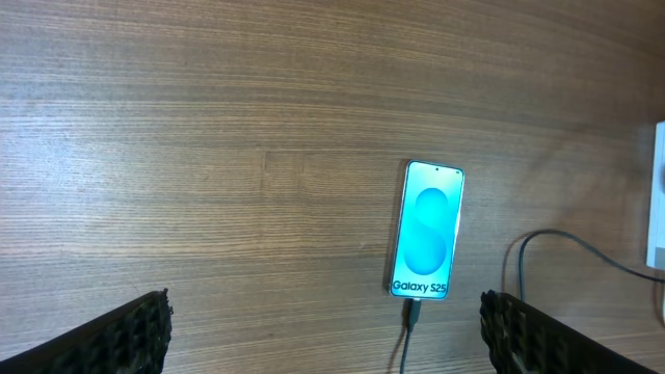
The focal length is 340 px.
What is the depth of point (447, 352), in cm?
38.4
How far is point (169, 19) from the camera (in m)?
0.30
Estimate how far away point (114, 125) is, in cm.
29.0
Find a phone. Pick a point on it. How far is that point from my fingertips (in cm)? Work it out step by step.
Where the fingertips would meet: at (329, 307), depth ≈ 9.5 cm
Phone: at (428, 223), depth ≈ 36.4 cm
Ahead = object depth - fingertip depth = 36.4 - 9.5 = 26.9 cm
Right of the fingertips ≈ 10.4 cm
Down from the fingertips ≈ 0.5 cm
Total distance = √(ahead² + right² + down²) = √(26.9² + 10.4² + 0.5²) = 28.8 cm
